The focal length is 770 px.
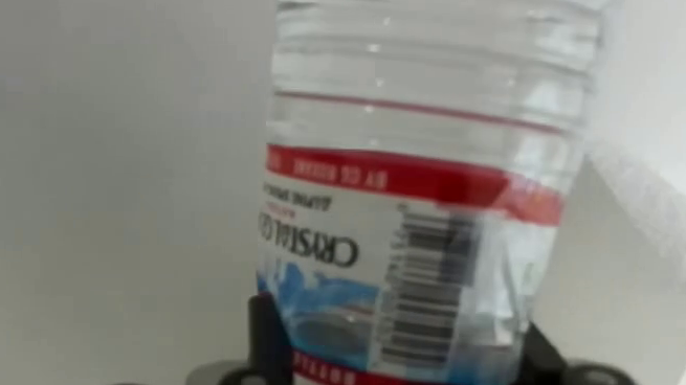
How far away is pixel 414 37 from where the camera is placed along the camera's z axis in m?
0.128

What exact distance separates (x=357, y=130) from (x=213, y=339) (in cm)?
17.5

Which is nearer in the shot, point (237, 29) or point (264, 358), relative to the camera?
point (264, 358)

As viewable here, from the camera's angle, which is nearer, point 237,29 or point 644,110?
point 237,29

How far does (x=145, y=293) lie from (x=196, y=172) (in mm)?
52

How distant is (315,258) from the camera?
13.5 cm

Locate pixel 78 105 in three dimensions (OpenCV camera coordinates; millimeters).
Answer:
(-82, -27, 232)

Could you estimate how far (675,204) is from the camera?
0.892 ft

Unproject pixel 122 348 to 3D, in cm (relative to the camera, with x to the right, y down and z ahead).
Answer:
(-8.3, 5.9, 27.9)

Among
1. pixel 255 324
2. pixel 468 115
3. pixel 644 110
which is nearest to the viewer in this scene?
pixel 468 115

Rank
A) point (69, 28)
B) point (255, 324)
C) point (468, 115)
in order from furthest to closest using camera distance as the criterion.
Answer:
point (69, 28) → point (255, 324) → point (468, 115)

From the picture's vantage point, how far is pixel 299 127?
13.6 cm

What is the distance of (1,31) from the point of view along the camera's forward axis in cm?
21.7

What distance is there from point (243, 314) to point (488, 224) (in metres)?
0.167

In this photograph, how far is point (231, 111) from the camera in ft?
0.798

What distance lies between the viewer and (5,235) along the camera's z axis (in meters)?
0.248

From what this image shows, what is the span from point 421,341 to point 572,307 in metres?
0.182

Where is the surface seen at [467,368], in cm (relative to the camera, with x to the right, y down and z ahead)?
(2.1, 3.1, 13.4)

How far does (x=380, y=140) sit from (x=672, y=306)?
213mm

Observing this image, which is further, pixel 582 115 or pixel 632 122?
pixel 632 122

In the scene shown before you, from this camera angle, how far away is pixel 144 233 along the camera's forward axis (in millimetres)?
258

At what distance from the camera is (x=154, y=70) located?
232 mm
